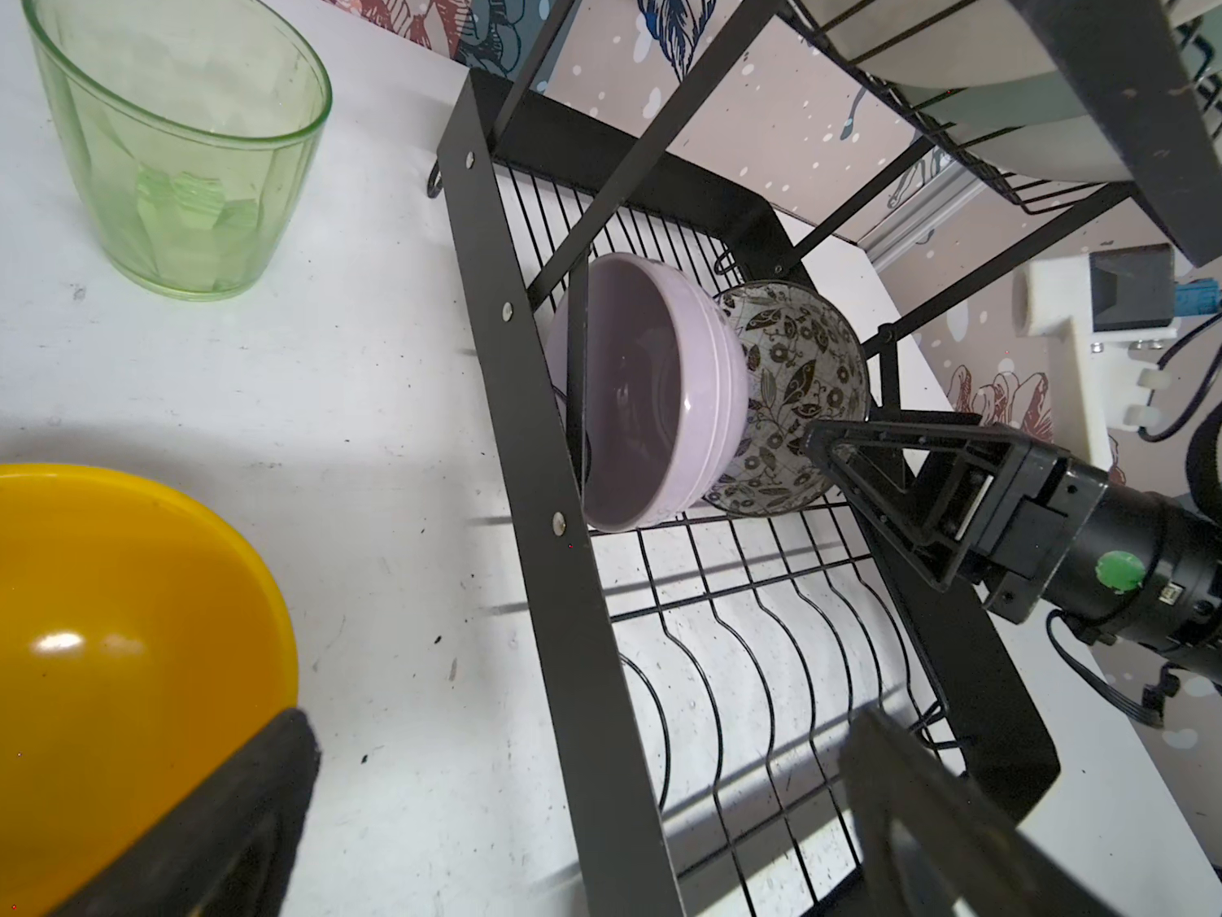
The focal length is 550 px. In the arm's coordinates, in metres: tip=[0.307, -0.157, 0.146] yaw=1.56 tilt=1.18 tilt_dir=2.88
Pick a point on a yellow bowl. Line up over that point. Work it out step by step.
Yellow bowl: at (10, 659)
Going straight down, the gripper lands at: (361, 797)
Offset right in the picture ≈ -0.103 m
Offset up in the picture ≈ 0.026 m
Picture right, in the arm's axes = (cos(yaw), sin(yaw)) = (cos(1.56), sin(1.56)) = (0.011, 1.000)
Picture up, in the arm's axes = (-sin(yaw), cos(yaw)) = (-1.000, 0.011)
Move = offset right × picture right + offset up × picture up = -0.103 × (0.011, 1.000) + 0.026 × (-1.000, 0.011) = (-0.027, -0.103) m
Target = tip + move = (0.307, -0.157) + (-0.027, -0.103) = (0.280, -0.260) m
Length of the move = √((-0.027)² + (-0.103)²) = 0.106 m
Lined up before moving (within 0.02 m)? 0.106 ≥ 0.02, so no
